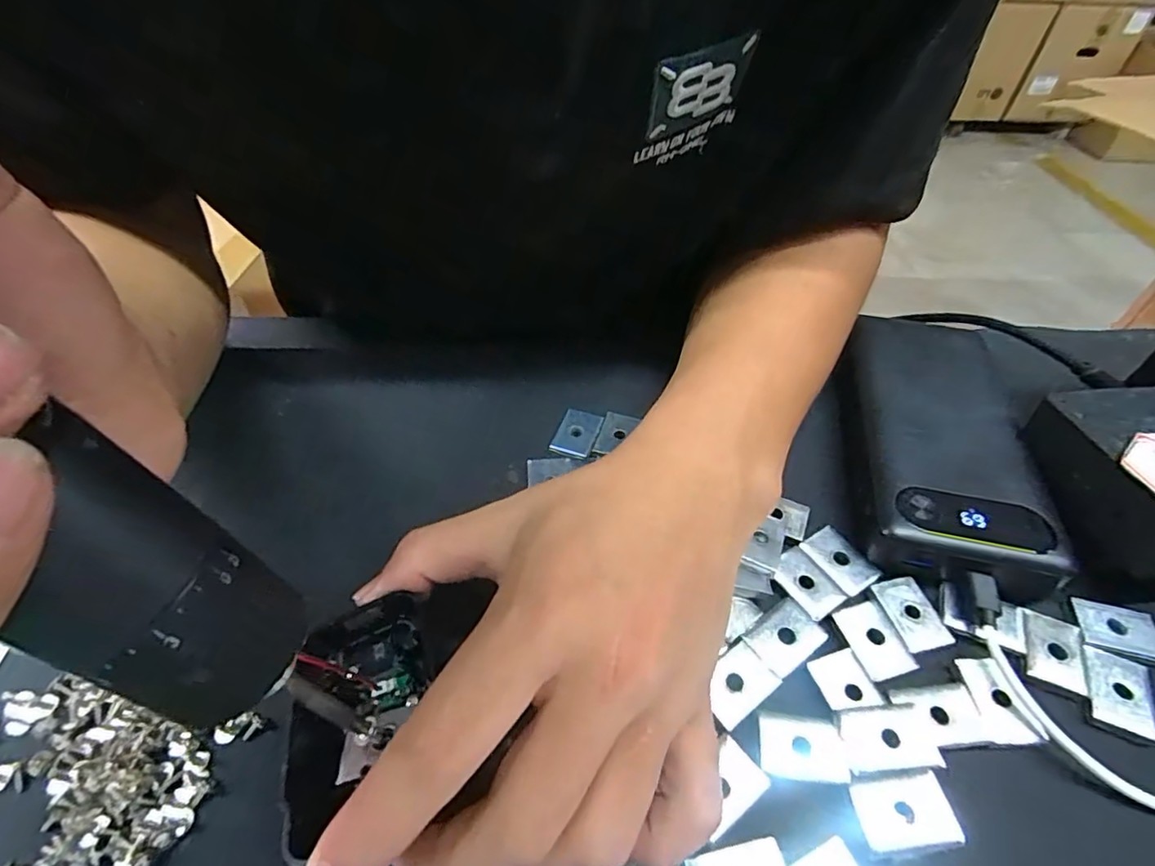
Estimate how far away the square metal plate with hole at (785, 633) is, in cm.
21.5
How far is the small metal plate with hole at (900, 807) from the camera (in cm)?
17.4
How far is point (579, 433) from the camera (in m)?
0.281
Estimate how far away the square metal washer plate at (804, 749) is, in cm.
18.8
